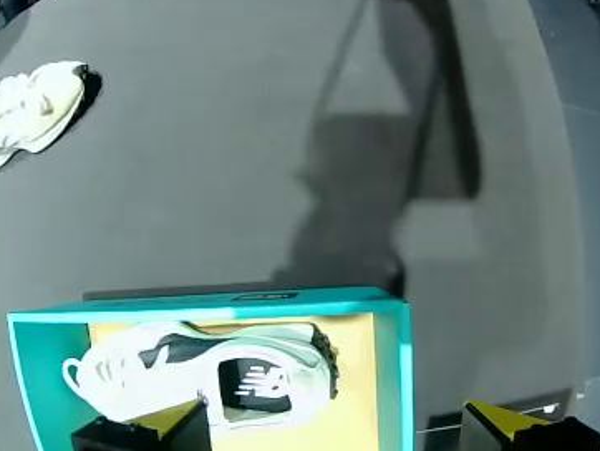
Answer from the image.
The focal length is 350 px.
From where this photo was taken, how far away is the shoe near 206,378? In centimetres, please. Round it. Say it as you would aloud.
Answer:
twenty-six centimetres
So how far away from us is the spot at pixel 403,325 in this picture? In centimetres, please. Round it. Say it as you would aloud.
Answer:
twenty-two centimetres
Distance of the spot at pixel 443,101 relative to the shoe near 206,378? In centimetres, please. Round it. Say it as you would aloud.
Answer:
thirty-nine centimetres
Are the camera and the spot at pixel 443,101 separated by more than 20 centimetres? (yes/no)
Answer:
yes
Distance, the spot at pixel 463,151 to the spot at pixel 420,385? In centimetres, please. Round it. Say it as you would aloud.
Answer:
twenty-seven centimetres
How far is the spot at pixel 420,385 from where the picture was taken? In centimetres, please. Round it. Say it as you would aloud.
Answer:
thirty-four centimetres
